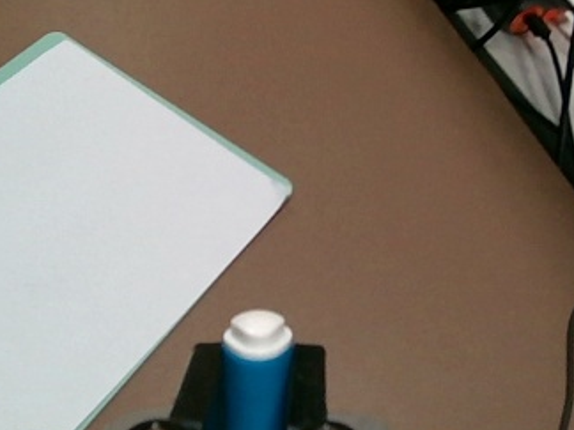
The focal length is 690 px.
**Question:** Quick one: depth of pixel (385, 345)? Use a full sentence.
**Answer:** From where the picture was taken, pixel (385, 345) is about 0.391 m away.

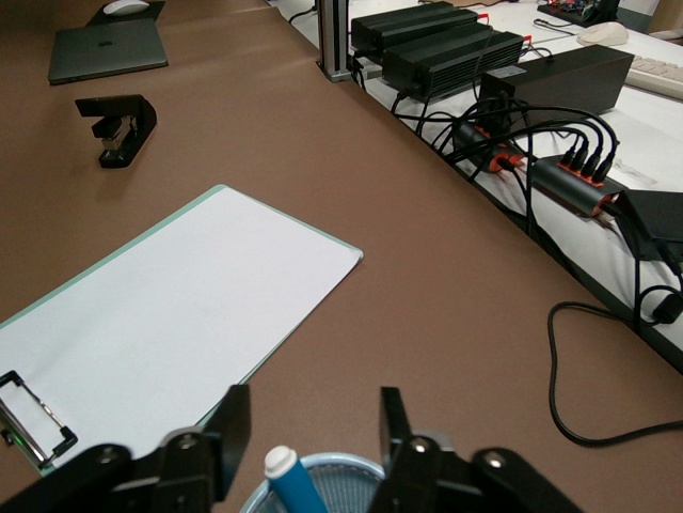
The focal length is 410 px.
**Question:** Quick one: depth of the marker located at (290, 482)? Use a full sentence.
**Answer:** From where the picture was taken, the marker located at (290, 482) is about 0.161 m away.

